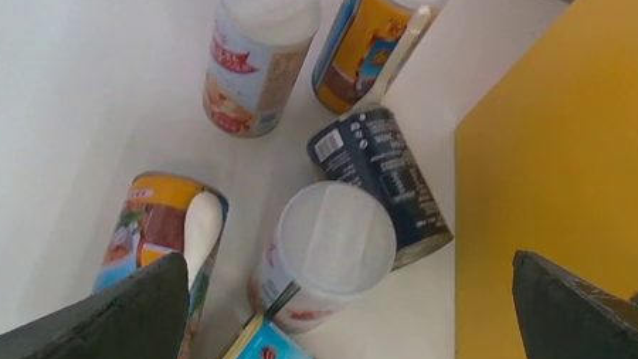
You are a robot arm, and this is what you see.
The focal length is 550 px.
### left or right: which way does the white-pink tube at column 261, row 48 go to reach the dark steel can at column 382, row 183?
A. left
B. right
B.

### In the image, to move the white-pink tube at column 261, row 48 to the dark steel can at column 382, row 183, is the direction down or up?
A. up
B. down
B.

### If the gripper wants to steer clear of the orange-blue tube at column 382, row 20, which way should it move laterally?
A. right
B. left
B.

### Which direction on screen, down or up, brings the dark steel can at column 382, row 183 to the orange-blue tube at column 382, row 20?
A. down
B. up
B.

